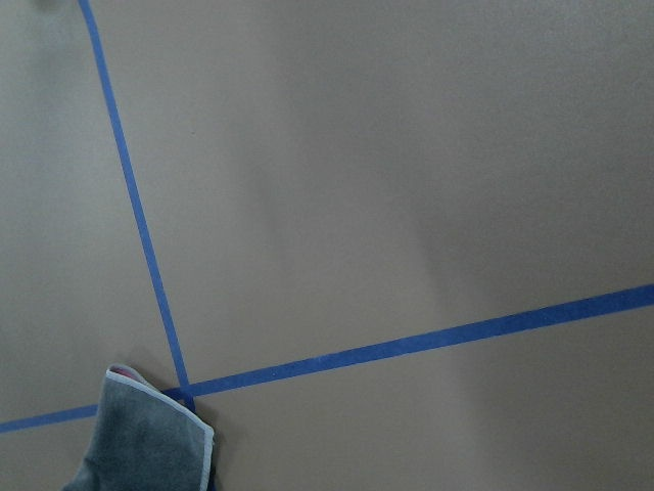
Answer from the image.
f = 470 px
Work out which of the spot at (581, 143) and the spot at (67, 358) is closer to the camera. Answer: Closer: the spot at (581, 143)
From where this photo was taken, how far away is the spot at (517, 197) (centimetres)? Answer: It's about 25.8cm away.
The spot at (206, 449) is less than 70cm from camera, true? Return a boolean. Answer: True
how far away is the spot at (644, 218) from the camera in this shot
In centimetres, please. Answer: That's 23.2cm.
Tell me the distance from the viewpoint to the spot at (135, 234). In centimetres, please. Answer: Approximately 38.8cm.
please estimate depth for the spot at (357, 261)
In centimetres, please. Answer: About 30.1cm.
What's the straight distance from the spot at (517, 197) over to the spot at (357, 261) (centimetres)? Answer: It's about 10.2cm.
